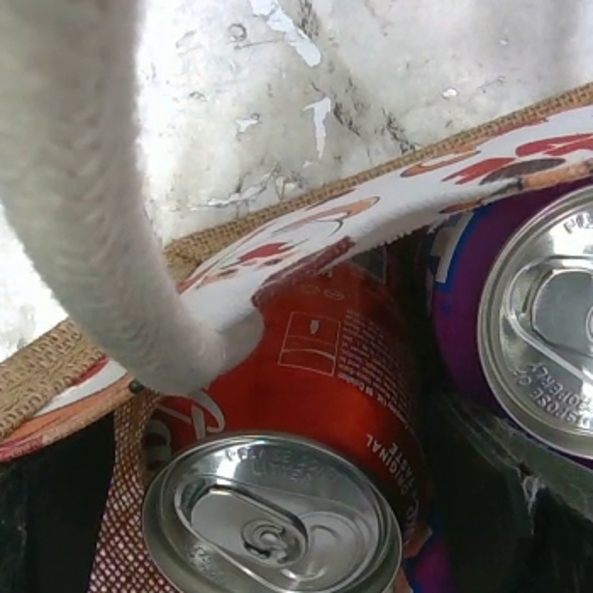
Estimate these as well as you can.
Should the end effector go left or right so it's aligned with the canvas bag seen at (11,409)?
Looks like left.
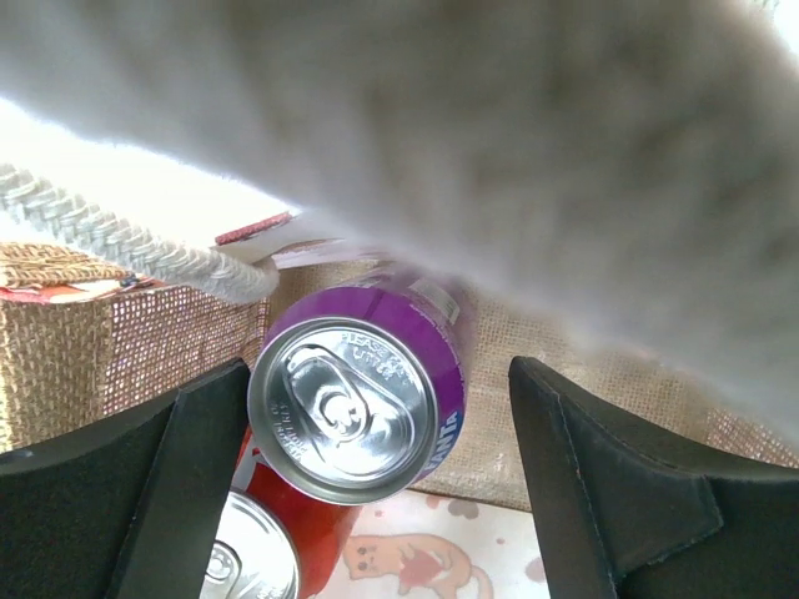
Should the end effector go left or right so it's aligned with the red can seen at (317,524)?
Looks like left.
